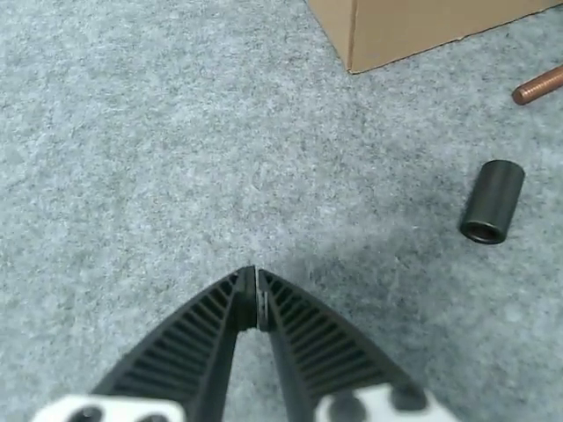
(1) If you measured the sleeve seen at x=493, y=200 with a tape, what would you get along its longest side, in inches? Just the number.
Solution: 1.4
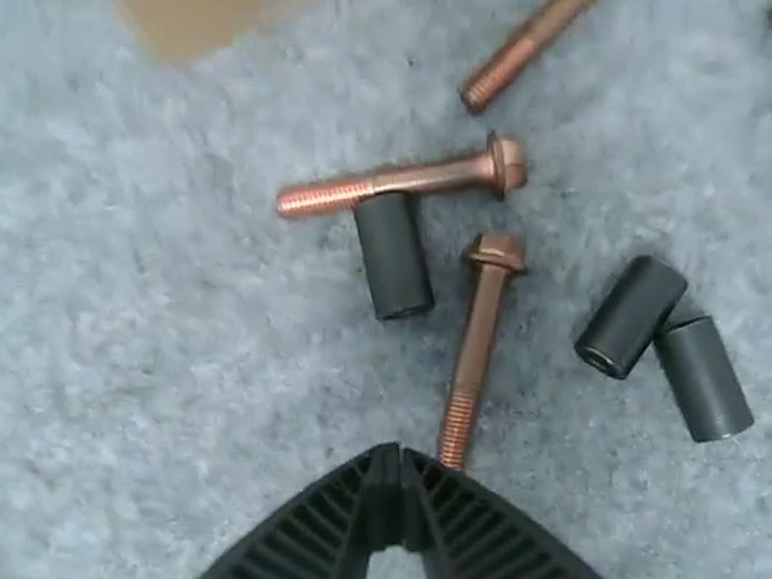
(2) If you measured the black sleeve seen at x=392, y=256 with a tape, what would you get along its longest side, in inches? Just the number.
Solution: 1.2
